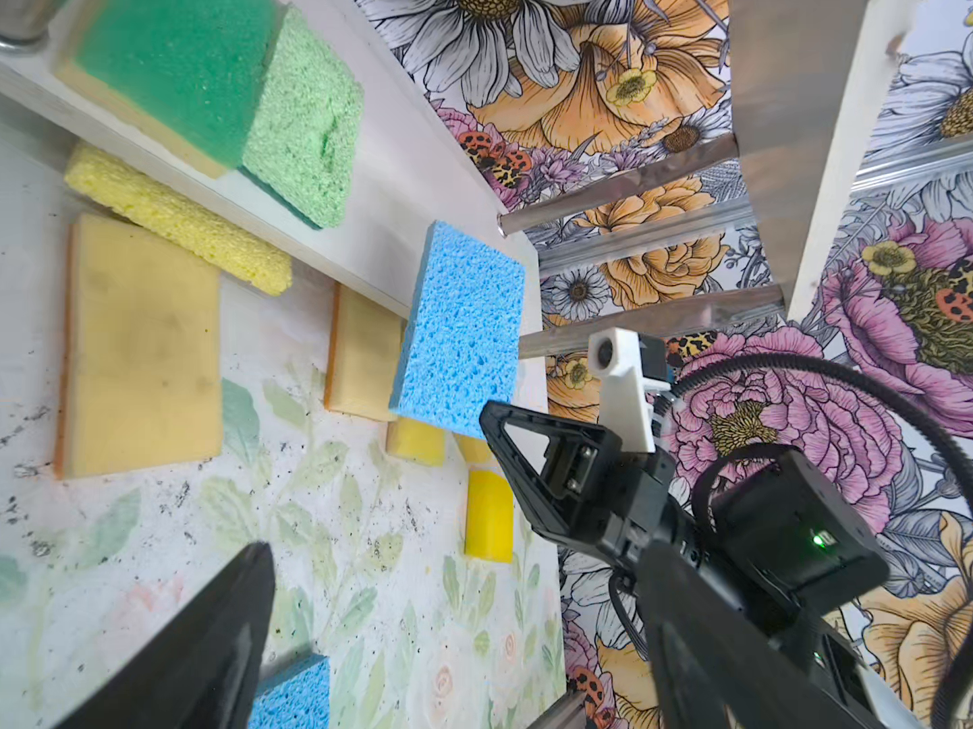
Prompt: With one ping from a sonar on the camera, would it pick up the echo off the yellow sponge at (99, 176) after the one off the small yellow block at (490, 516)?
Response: no

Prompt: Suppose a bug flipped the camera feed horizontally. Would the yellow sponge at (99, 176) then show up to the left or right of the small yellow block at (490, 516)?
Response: right

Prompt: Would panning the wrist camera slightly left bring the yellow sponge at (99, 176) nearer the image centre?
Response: yes

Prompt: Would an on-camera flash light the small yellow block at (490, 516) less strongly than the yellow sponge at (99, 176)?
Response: yes

